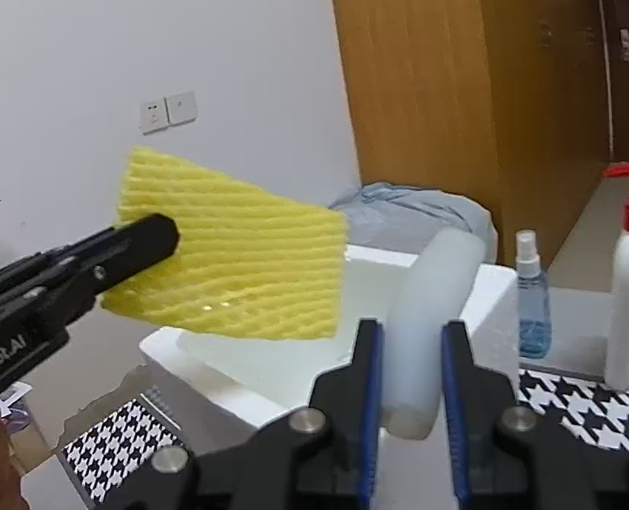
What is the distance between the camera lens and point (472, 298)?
24.2 centimetres

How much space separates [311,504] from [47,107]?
45.67 inches

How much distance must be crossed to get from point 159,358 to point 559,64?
2.21 meters

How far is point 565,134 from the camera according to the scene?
1972 mm

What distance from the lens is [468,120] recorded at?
53.78 inches

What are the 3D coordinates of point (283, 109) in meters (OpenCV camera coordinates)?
(-0.113, -0.478, 1.460)

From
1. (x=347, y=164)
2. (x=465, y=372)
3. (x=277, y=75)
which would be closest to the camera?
(x=465, y=372)

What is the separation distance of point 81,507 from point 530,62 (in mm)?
1851

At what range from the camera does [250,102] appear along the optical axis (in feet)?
4.46

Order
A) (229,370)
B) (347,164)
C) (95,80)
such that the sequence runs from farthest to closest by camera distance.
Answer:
(347,164)
(95,80)
(229,370)

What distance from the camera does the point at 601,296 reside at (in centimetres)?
45.6

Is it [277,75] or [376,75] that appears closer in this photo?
[277,75]

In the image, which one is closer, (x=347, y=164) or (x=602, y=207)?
(x=347, y=164)

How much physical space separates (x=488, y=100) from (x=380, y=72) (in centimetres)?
42.2

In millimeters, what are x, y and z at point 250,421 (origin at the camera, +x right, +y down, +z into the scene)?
(-31, 73, 190)

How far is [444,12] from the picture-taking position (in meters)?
1.25

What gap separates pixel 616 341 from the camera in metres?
0.31

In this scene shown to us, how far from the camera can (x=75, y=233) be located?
1.05 metres

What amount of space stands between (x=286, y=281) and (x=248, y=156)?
1.24 meters

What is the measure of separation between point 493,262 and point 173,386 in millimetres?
1359

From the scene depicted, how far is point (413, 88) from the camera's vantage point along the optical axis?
4.765 feet

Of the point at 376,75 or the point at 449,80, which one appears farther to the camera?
the point at 376,75

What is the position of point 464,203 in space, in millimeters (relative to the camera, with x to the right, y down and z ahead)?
(492, -168, 1432)
